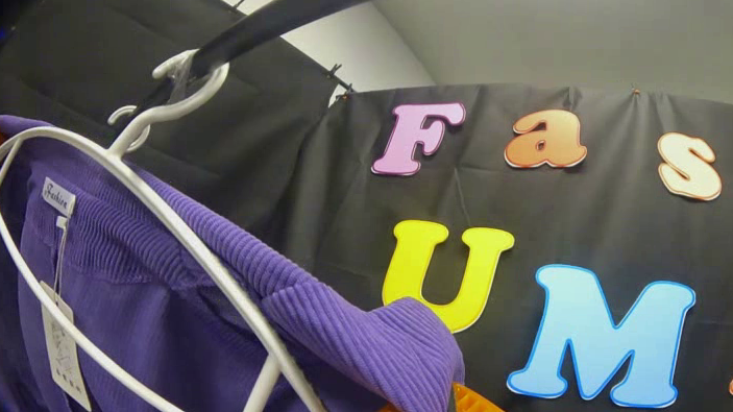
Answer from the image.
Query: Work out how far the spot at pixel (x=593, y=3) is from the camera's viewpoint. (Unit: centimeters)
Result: 135.3 cm
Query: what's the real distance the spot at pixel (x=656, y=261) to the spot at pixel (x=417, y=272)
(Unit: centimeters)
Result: 56.5 cm
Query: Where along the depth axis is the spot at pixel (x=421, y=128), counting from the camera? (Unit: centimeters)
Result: 109.4 cm
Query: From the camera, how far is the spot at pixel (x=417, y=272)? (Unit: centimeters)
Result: 80.7 cm
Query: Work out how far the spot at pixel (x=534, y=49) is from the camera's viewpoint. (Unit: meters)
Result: 2.006 m
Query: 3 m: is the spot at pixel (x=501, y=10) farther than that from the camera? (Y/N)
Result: N
